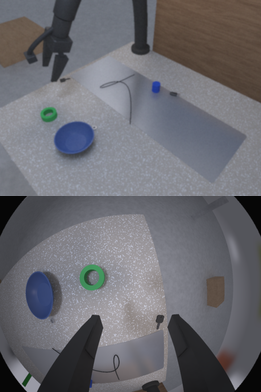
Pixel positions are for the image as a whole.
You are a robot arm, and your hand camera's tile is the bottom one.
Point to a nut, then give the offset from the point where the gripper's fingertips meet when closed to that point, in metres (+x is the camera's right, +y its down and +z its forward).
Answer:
[51,320], offset (-0.218, 0.044, 0.083)

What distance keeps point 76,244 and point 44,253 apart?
0.104m

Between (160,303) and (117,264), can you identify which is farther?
(160,303)

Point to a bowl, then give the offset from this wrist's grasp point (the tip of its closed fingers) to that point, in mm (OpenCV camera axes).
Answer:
(39,295), offset (-249, -24, 67)

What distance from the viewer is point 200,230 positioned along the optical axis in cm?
117.1

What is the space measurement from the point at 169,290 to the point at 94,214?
1.517 meters

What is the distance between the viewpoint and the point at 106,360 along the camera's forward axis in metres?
0.208

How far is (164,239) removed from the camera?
1.043m

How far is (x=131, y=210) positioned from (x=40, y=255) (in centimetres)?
138.0

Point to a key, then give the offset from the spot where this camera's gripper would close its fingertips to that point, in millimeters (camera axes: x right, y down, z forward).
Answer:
(159,320), offset (72, 42, 138)

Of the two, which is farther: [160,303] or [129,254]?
[160,303]

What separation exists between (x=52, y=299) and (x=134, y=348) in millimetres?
241

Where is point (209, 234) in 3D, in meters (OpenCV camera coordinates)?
(2.029, -1.525, 1.250)

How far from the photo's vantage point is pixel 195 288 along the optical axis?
1.245 metres

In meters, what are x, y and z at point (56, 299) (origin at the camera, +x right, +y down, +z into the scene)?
(-0.182, 0.014, 0.166)

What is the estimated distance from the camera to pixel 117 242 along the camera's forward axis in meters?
0.179

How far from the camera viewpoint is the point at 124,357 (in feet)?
0.714

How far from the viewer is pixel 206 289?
133.0cm

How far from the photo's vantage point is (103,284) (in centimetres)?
18.5
